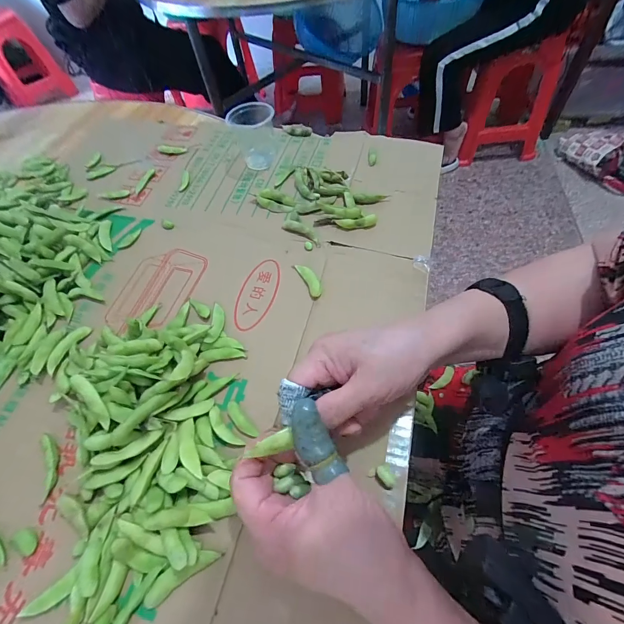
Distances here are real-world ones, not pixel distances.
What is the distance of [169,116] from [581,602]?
0.757m

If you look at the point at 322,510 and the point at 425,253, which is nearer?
the point at 322,510

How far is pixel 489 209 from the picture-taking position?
4.470 ft

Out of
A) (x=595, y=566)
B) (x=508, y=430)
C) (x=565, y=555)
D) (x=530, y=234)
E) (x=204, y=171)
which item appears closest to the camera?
(x=595, y=566)

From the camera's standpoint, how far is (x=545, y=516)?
254mm

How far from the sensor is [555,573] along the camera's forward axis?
219 mm

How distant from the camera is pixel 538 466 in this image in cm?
28.5

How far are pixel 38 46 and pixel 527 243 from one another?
8.911ft

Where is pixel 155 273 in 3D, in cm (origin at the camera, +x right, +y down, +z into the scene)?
(-19.0, -4.6, 40.8)

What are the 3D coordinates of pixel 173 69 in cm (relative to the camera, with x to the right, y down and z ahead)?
(-54.3, -95.1, 131.3)

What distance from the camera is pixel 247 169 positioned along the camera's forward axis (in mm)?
486

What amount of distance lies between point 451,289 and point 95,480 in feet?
3.791

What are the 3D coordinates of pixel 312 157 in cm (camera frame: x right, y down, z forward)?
(0.0, -22.5, 48.9)

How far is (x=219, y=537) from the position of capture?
25.7 cm

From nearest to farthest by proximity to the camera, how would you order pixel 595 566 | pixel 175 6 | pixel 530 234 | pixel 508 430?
pixel 595 566 → pixel 508 430 → pixel 175 6 → pixel 530 234

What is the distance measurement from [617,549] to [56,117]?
90.8cm

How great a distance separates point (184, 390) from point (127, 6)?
148.4 cm

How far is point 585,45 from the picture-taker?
1324mm

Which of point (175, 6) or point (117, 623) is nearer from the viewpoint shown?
point (117, 623)

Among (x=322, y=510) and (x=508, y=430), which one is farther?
(x=508, y=430)

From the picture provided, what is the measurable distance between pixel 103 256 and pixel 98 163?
8.24 inches

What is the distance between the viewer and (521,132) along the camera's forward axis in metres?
1.431

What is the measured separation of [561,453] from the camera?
0.257m
